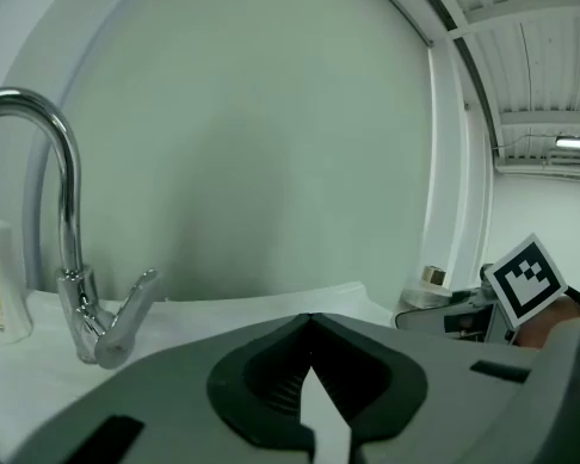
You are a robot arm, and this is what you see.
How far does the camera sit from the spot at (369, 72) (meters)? 0.534 meters.
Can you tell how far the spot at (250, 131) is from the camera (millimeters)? 381 millimeters.
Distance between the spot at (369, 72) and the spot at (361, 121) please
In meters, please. 0.261 meters.
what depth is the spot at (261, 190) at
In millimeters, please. 417 millimeters.
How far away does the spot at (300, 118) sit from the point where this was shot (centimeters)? 43.4 centimeters.
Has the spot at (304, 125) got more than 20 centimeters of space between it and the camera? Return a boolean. True
